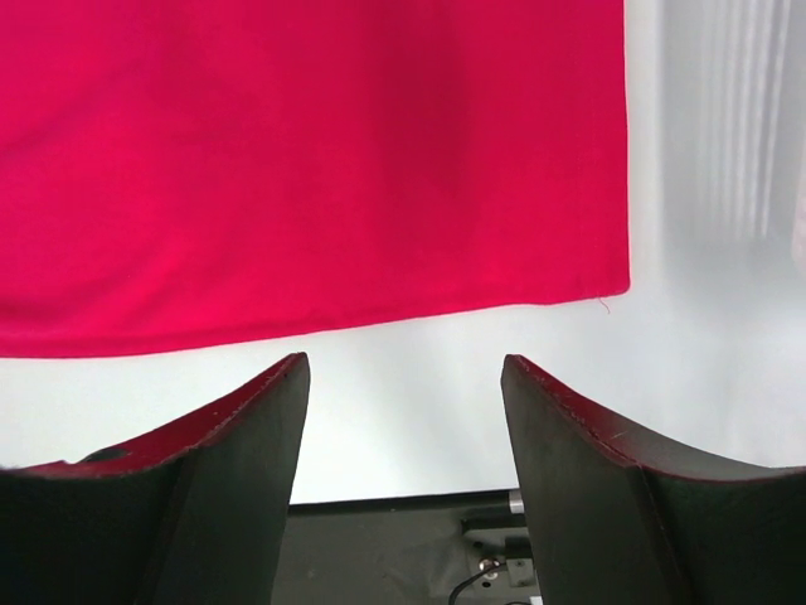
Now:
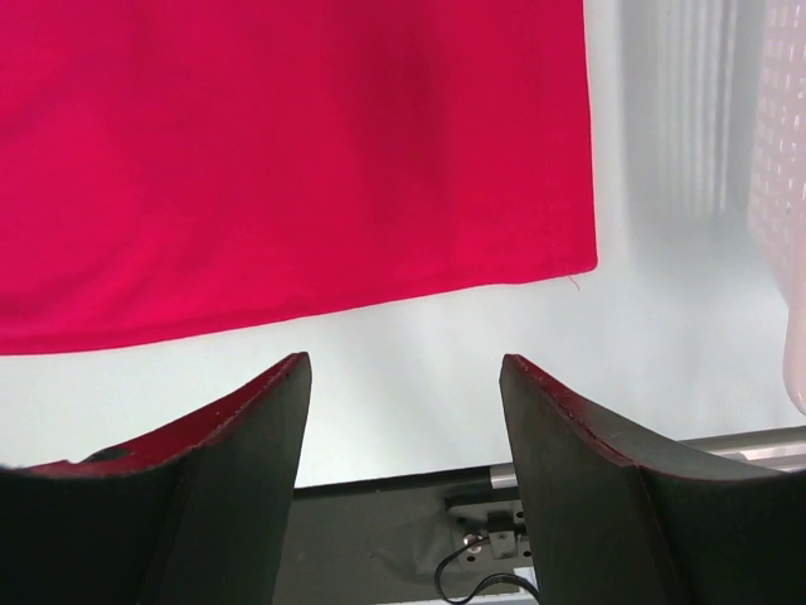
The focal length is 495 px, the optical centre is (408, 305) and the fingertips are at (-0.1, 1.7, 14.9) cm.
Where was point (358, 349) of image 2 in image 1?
[380, 367]
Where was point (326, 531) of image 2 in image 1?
[338, 548]
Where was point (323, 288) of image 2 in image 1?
[345, 302]
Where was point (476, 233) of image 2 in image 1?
[504, 252]
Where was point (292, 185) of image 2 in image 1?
[317, 198]
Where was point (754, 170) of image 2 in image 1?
[800, 194]
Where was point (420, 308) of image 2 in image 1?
[444, 328]
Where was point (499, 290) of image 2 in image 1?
[526, 312]
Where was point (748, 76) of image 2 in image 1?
[796, 97]
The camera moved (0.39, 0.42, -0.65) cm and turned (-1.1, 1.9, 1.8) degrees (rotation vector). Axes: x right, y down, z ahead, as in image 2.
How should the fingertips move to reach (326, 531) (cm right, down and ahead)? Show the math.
Match in image 1: (338, 548)
Lens distortion: small
With the camera's turn undone = (338, 548) rotated by (1.1, -1.9, -1.8) degrees = (329, 540)
Parallax in y = 540 − 531 = 9 px, too small to triangulate
Depth by eye ≈ 36.1 cm
Right of the camera = (x − centre x) × depth / focal length = (326 − 408) × 36.1 / 495 = -6.0 cm
Down from the camera = (y − centre y) × depth / focal length = (531 − 305) × 36.1 / 495 = 16.5 cm
From the fingertips = (right, down, depth) − fingertips = (-6.0, 16.5, 36.1) − (-0.1, 1.7, 14.9) = (-5.9, 14.8, 21.2) cm
Would the fingertips close on that exact spot? no
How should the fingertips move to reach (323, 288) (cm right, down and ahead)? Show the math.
Match in image 1: (345, 302)
Lens distortion: small
With the camera's turn undone = (345, 302) rotated by (1.1, -1.9, -1.8) degrees = (328, 295)
Parallax in y = 295 − 288 = 7 px, too small to triangulate
Depth by eye ≈ 27.5 cm
Right of the camera = (x − centre x) × depth / focal length = (323 − 408) × 27.5 / 495 = -4.7 cm
Down from the camera = (y − centre y) × depth / focal length = (288 − 305) × 27.5 / 495 = -0.9 cm
From the fingertips = (right, down, depth) − fingertips = (-4.7, -0.9, 27.5) − (-0.1, 1.7, 14.9) = (-4.6, -2.6, 12.6) cm
Would the fingertips close on that exact spot? no
